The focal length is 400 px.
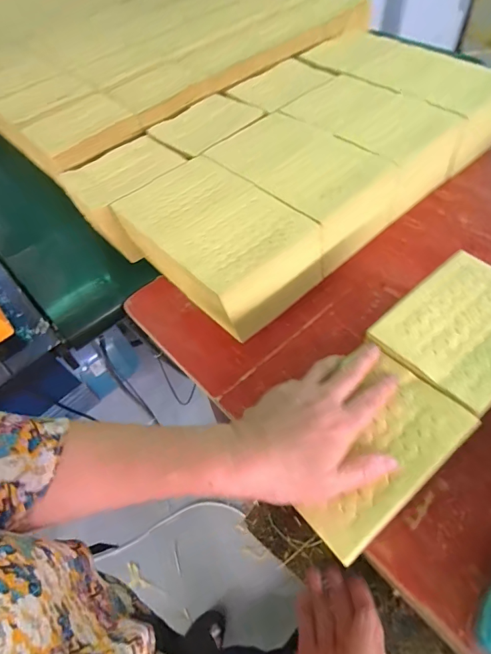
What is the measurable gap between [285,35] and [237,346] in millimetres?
727

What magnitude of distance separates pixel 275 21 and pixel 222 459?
0.985 m

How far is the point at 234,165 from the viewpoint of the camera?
1.882ft

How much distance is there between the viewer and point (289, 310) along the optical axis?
56.0 cm

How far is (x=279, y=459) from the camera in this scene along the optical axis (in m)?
0.292

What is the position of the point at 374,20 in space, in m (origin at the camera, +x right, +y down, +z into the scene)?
(0.648, -1.545, 1.988)

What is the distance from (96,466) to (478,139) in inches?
30.29

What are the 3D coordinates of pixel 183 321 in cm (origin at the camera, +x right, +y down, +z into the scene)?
(-8.9, -0.8, 56.8)

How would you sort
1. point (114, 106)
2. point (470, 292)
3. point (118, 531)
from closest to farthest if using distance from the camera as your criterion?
point (470, 292) < point (114, 106) < point (118, 531)

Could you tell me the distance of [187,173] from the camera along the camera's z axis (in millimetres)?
576

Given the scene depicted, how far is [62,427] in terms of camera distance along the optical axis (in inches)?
11.89

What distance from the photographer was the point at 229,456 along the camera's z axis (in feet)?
0.962

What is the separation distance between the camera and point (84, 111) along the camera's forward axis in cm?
67.9

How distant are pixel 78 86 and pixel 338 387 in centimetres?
74.3

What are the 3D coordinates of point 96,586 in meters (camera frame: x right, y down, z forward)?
(-0.111, 0.195, 0.296)

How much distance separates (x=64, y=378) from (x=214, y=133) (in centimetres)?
44.4

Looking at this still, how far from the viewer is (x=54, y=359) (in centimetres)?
54.4

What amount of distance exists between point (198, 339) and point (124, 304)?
132mm

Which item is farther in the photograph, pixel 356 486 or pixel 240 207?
pixel 240 207

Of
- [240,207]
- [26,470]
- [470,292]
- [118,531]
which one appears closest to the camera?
[26,470]

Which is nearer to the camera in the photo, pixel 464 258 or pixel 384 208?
pixel 464 258

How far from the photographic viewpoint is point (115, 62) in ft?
2.622

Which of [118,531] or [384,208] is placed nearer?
[384,208]
